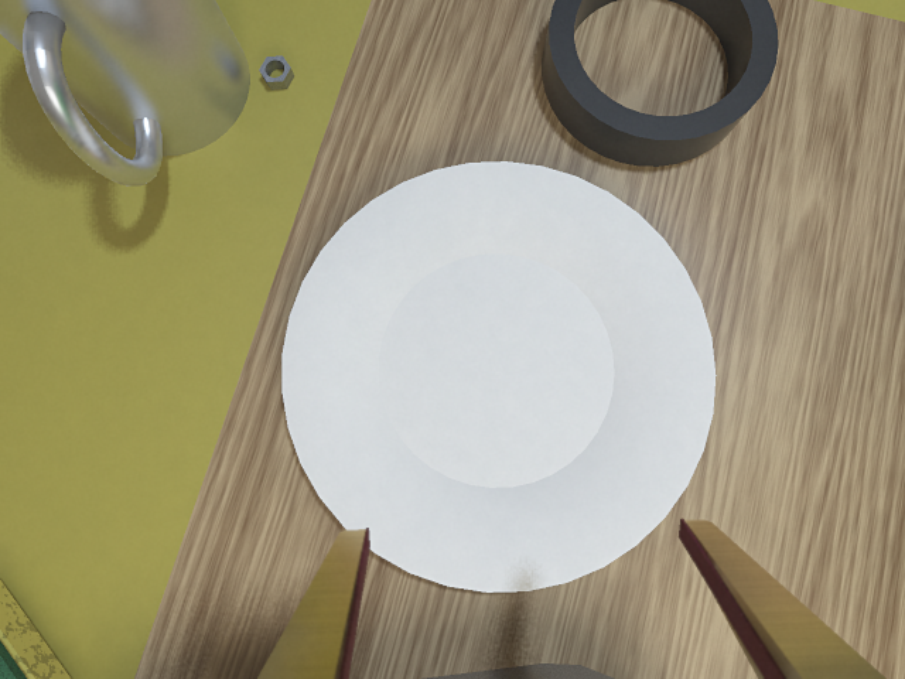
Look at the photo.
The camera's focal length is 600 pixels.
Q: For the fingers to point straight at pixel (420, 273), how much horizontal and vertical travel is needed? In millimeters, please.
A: Just 25 millimeters left and 21 millimeters up.
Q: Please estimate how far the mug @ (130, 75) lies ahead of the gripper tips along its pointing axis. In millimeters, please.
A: Roughly 140 millimeters ahead of the tips.
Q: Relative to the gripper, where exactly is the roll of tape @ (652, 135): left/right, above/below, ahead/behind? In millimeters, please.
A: About 72 millimeters right, 78 millimeters up and 158 millimeters forward.
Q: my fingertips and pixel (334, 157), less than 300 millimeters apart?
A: yes
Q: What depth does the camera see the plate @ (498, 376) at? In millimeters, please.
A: Maybe 254 millimeters.
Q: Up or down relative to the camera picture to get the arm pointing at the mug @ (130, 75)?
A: That's a move up.
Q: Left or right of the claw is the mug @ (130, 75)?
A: My answer: left.
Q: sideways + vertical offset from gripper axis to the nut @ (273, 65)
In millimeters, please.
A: Just 94 millimeters left and 109 millimeters up.
